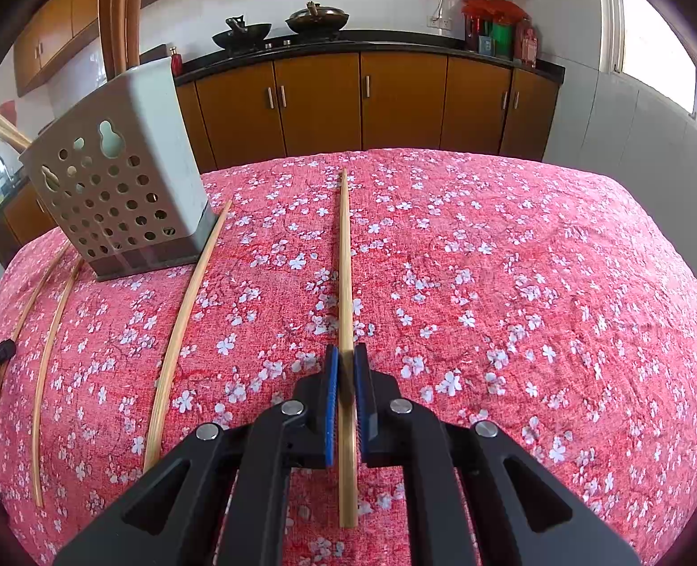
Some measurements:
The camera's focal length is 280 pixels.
Tell me how far into the scene the spot at pixel [226, 136] sits, measured from the camera. (Unit: inches) Tell me briefly. 43.6 inches from the camera.
Give me the range from the camera to the spot at pixel [339, 522]. (Unit: inches) Answer in a sentence. I'd say 3.0 inches.
how far away is the spot at pixel [356, 135] from the camera in this shot
(Unit: inches) Tell me briefly. 47.5 inches or so.
How far from the camera would you say the spot at pixel [420, 130] is (inches)? Answer in a sentence. It's about 47.3 inches away.
Could you check which is nearer to the camera, the spot at pixel [294, 66] or the spot at pixel [220, 367]? Tell me briefly. The spot at pixel [220, 367].
distance from camera to the spot at pixel [143, 260] (inches)? Tell me briefly. Depth: 6.6 inches.
